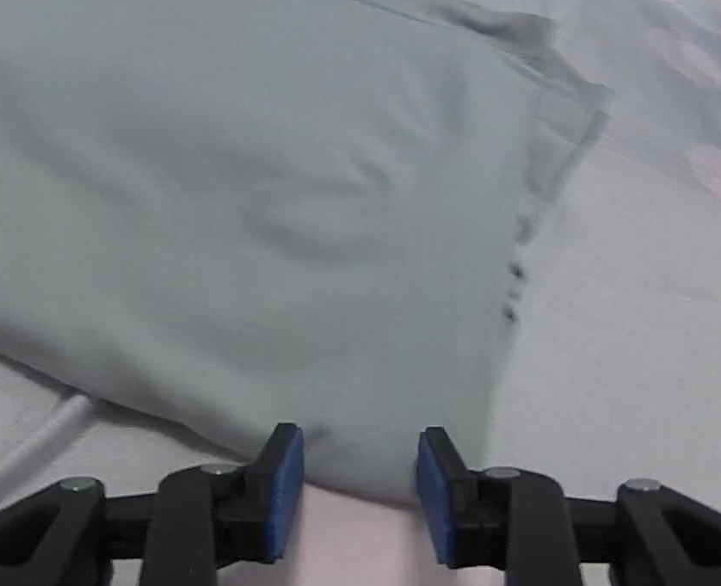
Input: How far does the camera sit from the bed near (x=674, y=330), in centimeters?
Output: That's 23.9 centimeters.
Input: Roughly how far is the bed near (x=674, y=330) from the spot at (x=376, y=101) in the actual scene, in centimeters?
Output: Just about 15.8 centimeters.
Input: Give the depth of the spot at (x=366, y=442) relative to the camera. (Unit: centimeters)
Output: It's roughly 17.9 centimeters from the lens.
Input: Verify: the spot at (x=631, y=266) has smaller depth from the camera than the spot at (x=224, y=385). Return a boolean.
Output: false
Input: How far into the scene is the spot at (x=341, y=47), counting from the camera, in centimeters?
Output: Estimated at 29.4 centimeters.
